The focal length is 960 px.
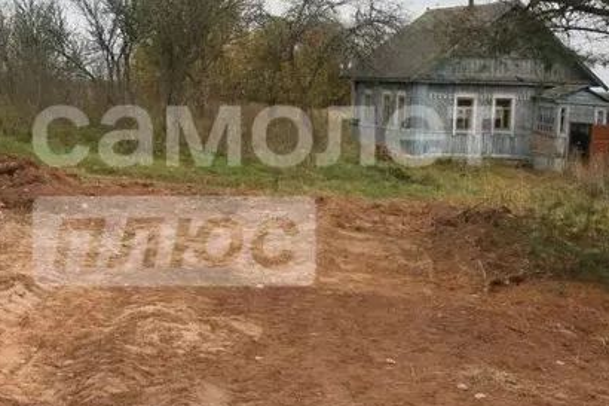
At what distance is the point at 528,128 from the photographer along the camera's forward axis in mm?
31800

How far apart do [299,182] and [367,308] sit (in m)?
8.81

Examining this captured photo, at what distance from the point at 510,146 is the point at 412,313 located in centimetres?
2387

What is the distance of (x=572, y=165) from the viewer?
1029 inches

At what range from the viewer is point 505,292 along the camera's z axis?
31.9 feet

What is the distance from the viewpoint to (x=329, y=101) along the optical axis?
28.8 meters

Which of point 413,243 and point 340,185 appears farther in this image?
point 340,185

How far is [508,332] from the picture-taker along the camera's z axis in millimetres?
7961

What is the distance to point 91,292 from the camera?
8.40 metres

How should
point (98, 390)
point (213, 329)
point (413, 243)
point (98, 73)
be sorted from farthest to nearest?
point (98, 73), point (413, 243), point (213, 329), point (98, 390)

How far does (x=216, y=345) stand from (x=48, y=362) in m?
1.21

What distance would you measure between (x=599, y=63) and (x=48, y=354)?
7123mm

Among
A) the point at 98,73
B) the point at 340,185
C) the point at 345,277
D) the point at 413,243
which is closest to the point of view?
the point at 345,277

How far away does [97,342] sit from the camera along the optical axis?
6937 millimetres

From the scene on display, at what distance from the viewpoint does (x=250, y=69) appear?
83.7 ft

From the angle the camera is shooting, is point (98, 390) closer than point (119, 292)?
Yes

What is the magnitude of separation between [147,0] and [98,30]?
5.72ft

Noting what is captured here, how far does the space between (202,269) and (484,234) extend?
14.4 ft

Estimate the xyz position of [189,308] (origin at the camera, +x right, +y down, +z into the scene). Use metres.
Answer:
(-0.96, 0.87, 7.92)

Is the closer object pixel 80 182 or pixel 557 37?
pixel 557 37

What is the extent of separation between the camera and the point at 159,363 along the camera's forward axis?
649cm

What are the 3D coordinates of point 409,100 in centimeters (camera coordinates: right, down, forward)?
(325, -320, 3019)

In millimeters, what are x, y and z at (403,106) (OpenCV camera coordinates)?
(3086, -3039, 30387)
